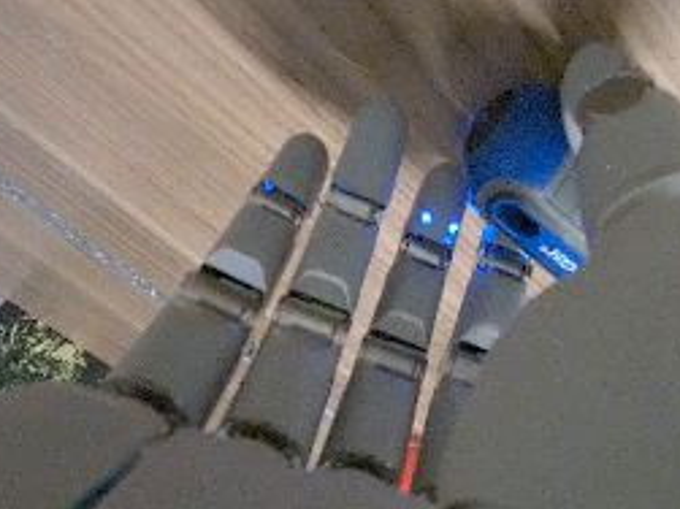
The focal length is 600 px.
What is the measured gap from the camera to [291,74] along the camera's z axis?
0.628 ft

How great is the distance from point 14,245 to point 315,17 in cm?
35.9

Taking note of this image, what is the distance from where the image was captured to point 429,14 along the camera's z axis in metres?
0.15

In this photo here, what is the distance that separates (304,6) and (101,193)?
0.19 meters

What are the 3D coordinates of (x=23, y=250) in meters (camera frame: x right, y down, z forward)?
(-0.210, 0.001, 0.459)

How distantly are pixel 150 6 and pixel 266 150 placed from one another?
0.170 ft

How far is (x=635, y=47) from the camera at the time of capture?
0.13m

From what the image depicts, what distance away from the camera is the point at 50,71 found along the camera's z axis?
26.2 cm

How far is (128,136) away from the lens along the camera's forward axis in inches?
10.61

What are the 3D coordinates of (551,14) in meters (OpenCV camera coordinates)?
(0.048, -0.049, 0.134)

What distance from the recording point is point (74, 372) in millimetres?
606

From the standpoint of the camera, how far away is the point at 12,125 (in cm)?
31.6

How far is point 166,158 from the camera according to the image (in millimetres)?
267

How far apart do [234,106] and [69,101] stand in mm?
90

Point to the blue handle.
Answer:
(516,198)
